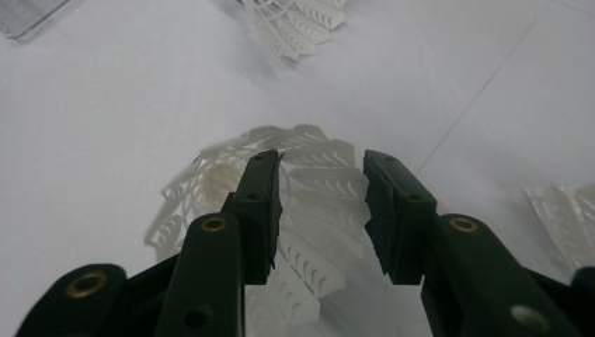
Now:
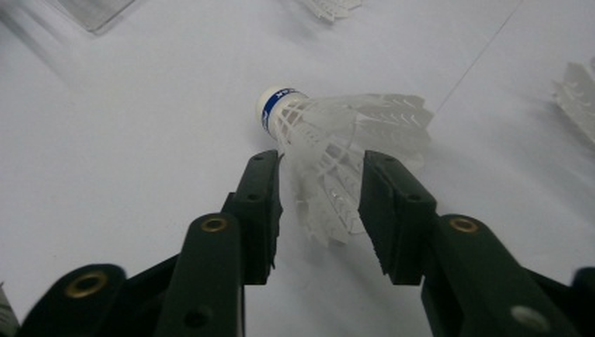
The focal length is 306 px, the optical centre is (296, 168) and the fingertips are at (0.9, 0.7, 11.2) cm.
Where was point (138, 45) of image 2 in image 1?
[70, 64]
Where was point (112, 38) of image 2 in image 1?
[39, 49]
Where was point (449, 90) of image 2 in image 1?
[420, 164]
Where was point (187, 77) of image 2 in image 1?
[125, 114]
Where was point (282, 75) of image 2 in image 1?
[236, 123]
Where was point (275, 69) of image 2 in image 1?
[228, 114]
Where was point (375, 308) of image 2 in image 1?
out of view
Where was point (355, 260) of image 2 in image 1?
out of view
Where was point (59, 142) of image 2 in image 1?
out of view
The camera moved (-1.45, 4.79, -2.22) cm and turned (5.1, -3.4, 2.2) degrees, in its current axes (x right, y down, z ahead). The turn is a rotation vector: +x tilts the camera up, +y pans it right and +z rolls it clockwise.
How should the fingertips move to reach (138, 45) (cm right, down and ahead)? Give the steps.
Match in image 1: (70, 64)
Lens distortion: small
With the camera's turn undone = (70, 64) rotated by (-5.1, 3.4, -2.2) degrees = (99, 105)
Shift in y = 105 - 45 = 60 px
Pixels from centre = 105 - 168 = -63 px
Depth = (focal length * move down - pixels from centre * move ahead) / shift = (306 * 4.79 - (-63) * (-2.22)) / 60 = (1465.74 - 139.86) / 60 = 1325.88 / 60 = 22.1 cm
Right of the camera ~ -11.5 cm
Down from the camera ~ -9.0 cm
Offset = (right, down, depth) - fingertips = (-11.5, -9.0, 22.1) - (0.9, 0.7, 11.2) = (-12.4, -9.7, 10.9) cm
Would closing now pinch that exact spot? no
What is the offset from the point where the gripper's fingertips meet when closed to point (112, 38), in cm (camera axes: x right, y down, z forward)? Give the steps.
Match in image 1: (39, 49)
Lens distortion: small
With the camera's turn undone = (39, 49) rotated by (-5.1, 3.4, -2.2) degrees = (71, 93)
Shift in y = 93 - 38 = 55 px
Pixels from centre = 93 - 168 = -75 px
Depth = (focal length * move down - pixels from centre * move ahead) / shift = (306 * 4.79 - (-75) * (-2.22)) / 55 = (1465.74 - 166.5) / 55 = 1299.24 / 55 = 23.6 cm
Right of the camera = (x - centre x) * depth / focal length = (112 - 296) * 23.6 / 306 = -14.2 cm
Down from the camera = (y - centre y) * depth / focal length = (38 - 168) * 23.6 / 306 = -10.0 cm
Offset = (right, down, depth) - fingertips = (-14.2, -10.0, 23.6) - (0.9, 0.7, 11.2) = (-15.1, -10.7, 12.4) cm
Would closing now pinch that exact spot? no
